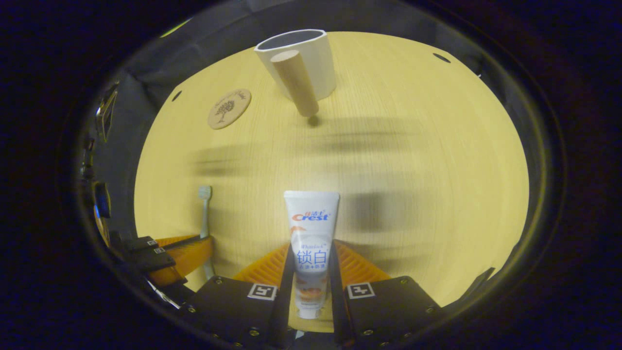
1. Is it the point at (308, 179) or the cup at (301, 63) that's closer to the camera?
The cup at (301, 63), I think.
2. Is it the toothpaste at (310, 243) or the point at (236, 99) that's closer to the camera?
The toothpaste at (310, 243), I think.
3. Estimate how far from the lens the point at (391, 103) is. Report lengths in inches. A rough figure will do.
Depth: 6 inches.
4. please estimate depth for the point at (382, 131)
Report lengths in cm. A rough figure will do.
Depth: 15 centimetres.
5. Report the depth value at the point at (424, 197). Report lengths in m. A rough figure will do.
Roughly 0.13 metres.
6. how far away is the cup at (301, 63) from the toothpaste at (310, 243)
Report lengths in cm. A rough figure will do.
They're about 15 centimetres apart.
